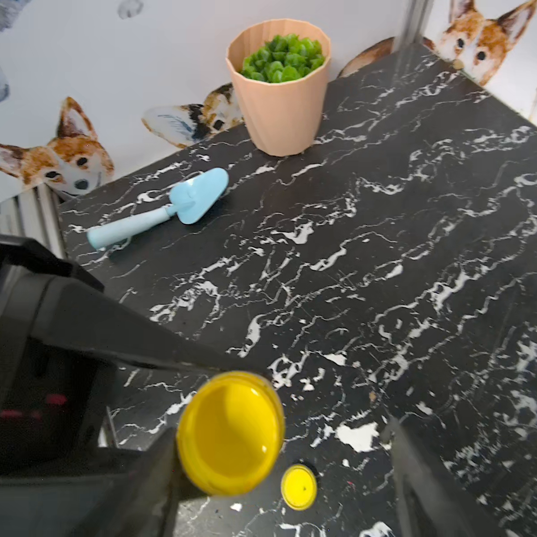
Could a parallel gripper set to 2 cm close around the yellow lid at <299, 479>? no
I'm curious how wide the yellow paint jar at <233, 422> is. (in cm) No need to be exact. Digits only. 3
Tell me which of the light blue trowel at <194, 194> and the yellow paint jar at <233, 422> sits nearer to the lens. yellow paint jar
